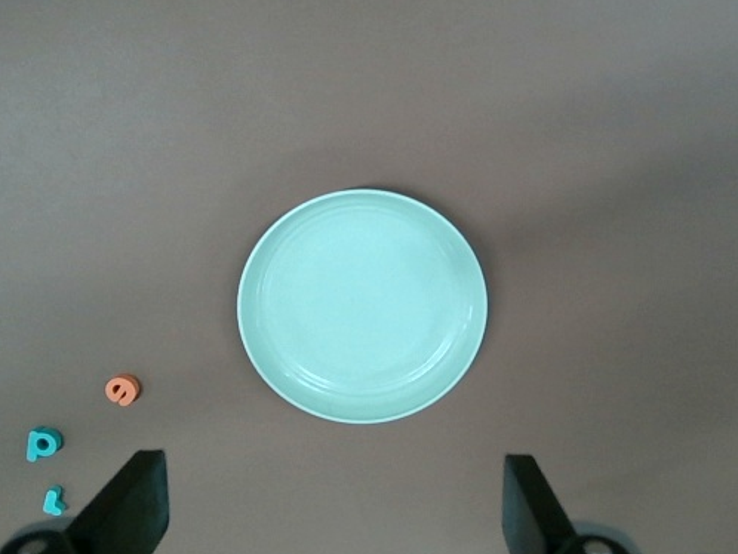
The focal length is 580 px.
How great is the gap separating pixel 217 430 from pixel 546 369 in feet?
0.97

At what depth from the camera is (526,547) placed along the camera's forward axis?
12.7 centimetres

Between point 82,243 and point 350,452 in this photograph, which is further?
point 350,452

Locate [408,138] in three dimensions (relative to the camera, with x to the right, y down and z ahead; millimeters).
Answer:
(30, -107, 440)

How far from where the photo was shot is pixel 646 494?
1.765 ft

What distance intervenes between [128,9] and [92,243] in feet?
0.60

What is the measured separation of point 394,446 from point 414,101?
301mm

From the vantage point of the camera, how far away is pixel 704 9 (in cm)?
41.2

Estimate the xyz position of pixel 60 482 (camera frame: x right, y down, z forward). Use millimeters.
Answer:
(-284, 188, 533)

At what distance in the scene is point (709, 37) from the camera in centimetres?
41.8

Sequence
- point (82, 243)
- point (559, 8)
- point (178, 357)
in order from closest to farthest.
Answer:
point (559, 8) < point (82, 243) < point (178, 357)

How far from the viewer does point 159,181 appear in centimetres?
44.9

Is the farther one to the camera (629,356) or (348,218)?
(629,356)

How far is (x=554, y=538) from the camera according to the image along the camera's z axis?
11.4cm

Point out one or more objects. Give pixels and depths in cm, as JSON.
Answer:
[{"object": "green plate", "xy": [362, 307], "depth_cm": 47.8}]

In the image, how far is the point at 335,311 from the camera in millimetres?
479

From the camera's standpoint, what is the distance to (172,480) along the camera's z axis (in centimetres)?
53.3

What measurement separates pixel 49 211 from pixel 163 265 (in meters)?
0.10
